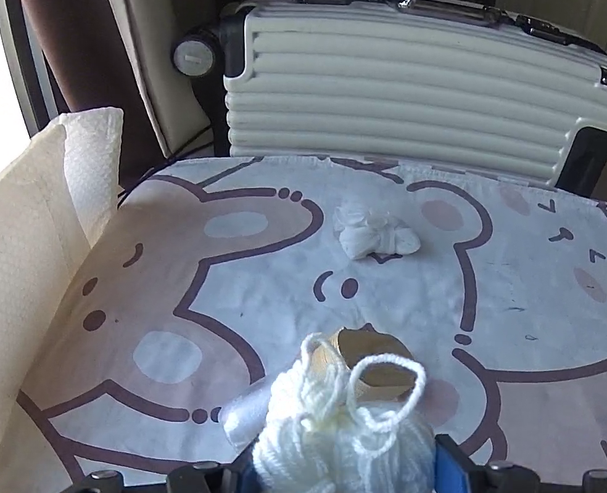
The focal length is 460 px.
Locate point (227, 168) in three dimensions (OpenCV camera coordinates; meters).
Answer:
(-0.091, -0.095, 0.546)

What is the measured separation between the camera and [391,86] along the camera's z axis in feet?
1.601

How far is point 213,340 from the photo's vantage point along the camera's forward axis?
370mm

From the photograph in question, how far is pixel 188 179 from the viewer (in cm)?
53.9

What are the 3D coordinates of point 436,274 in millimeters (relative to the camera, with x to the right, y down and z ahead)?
(124, 24, 419)

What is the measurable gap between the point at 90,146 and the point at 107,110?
45 mm

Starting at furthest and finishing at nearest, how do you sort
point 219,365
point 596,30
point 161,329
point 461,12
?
point 596,30, point 461,12, point 161,329, point 219,365

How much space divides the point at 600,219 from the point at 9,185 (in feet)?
2.075

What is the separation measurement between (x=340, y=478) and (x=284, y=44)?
45.7cm

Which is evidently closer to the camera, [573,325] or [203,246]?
[573,325]

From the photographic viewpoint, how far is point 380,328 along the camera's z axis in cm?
37.3

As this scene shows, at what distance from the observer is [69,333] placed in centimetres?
39.1

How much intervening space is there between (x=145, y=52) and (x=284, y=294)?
31.1 centimetres

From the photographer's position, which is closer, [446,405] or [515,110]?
[446,405]

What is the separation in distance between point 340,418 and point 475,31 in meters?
0.470

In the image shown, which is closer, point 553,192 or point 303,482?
point 303,482

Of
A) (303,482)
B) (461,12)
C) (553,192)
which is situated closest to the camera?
(303,482)

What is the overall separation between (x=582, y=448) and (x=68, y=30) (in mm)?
621

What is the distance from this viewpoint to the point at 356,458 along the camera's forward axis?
0.112 metres

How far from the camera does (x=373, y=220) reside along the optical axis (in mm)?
417

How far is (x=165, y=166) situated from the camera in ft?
1.885

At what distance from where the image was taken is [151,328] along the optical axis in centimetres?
38.3

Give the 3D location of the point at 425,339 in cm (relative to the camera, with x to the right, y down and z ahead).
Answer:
(10.0, 7.5, 36.3)
